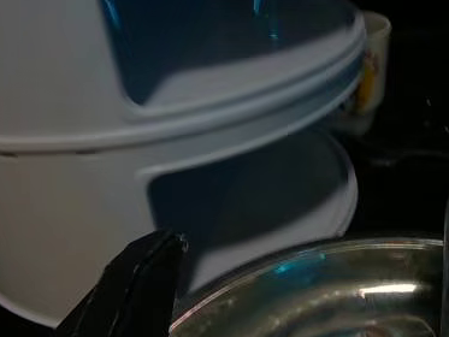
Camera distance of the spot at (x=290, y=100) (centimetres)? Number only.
19.3
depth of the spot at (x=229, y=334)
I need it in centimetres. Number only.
16.0
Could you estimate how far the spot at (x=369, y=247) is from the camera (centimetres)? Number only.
16.7
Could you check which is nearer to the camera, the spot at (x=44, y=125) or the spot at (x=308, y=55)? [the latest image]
spot at (x=44, y=125)
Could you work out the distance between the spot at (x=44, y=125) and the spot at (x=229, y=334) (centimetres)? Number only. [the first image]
9.4
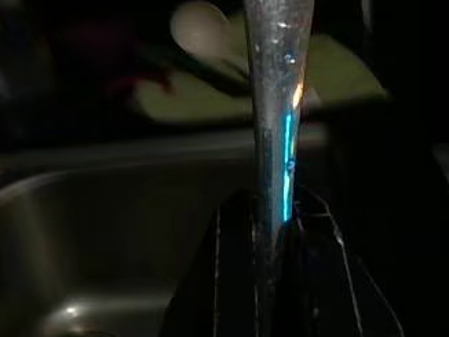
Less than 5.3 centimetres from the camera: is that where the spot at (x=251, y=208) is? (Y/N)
N
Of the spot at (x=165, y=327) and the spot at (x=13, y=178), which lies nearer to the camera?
spot at (x=165, y=327)
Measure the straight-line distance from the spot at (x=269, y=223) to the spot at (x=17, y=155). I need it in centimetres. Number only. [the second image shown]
56.4
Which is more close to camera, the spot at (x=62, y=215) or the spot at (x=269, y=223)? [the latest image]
spot at (x=269, y=223)
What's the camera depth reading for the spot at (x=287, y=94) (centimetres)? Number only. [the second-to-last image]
19.1
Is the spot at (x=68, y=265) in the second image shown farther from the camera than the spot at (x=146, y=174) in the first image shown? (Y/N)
Y
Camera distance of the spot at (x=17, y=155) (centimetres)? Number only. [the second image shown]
60.5
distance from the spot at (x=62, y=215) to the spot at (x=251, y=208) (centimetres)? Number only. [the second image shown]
53.0
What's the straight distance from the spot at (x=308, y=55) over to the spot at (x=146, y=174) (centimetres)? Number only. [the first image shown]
8.6
